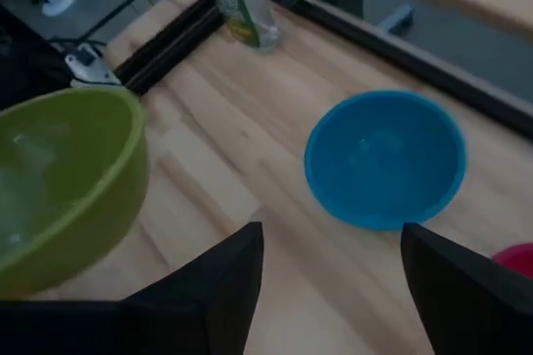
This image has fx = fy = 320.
Q1. in the image, relative to the blue bowl @ column 384, row 154, is the bottle @ column 251, row 21 left or right?
A1. Left

Q2. Judging by the image, which way, down or up, should the bottle @ column 251, row 21 go to reach the blue bowl @ column 384, row 154?
A2. Down

Q3. Is the blue bowl @ column 384, row 154 narrow enough for fingers limited to a 30cm opening? Return a boolean.
A3. True

